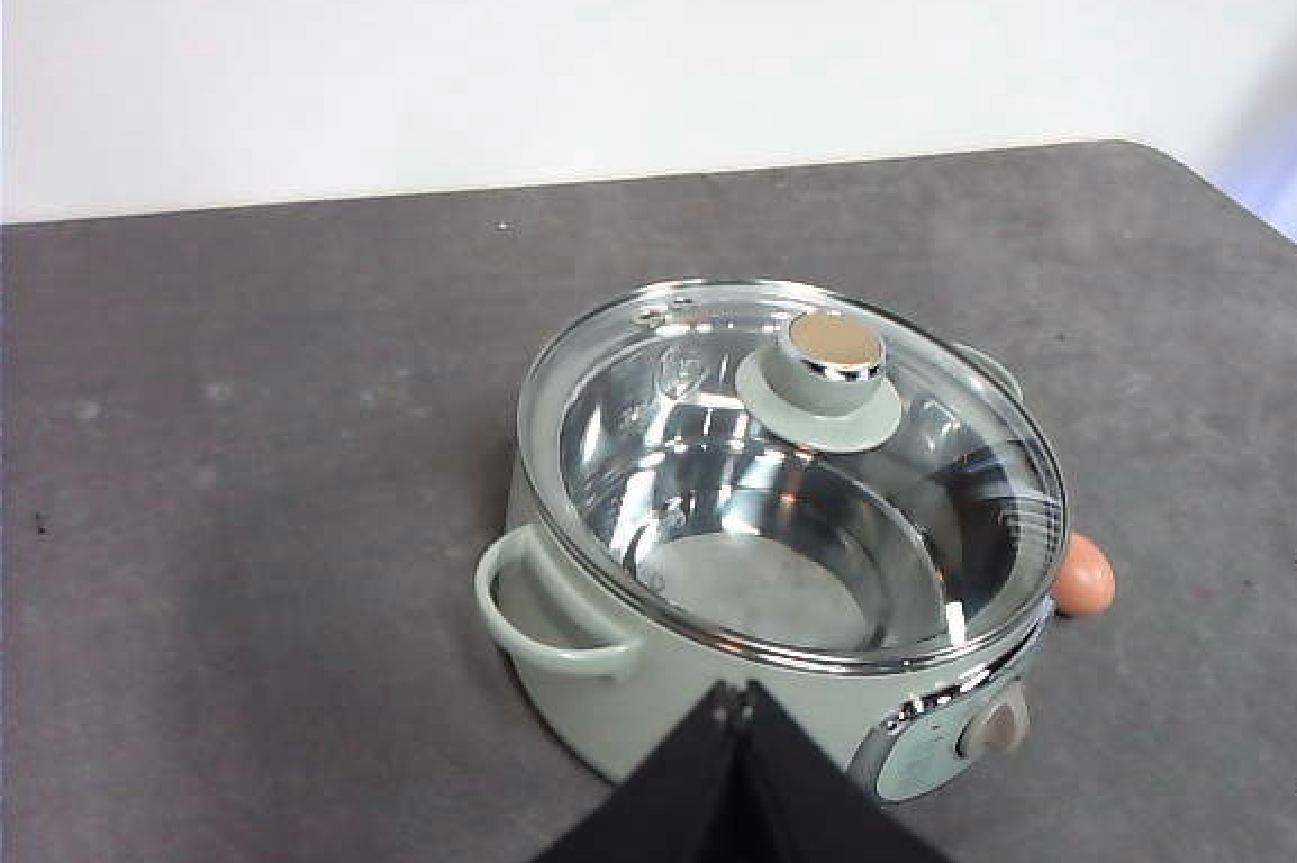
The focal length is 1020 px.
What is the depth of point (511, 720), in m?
0.471
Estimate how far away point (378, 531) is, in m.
0.535
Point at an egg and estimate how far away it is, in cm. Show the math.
Pixel: (1082, 592)
Edge pixels: (1075, 615), (1099, 550)
Apparent size = sqrt((1099 - 1075)^2 + (615 - 550)^2) = 69 px
Real size: about 3.9 cm
Distance = focal length * real size / apparent size = 1020 * 3.9 / 69 = 57.7 cm
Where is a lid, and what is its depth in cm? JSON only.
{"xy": [781, 473], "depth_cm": 53.1}
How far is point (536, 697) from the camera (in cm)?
44.5
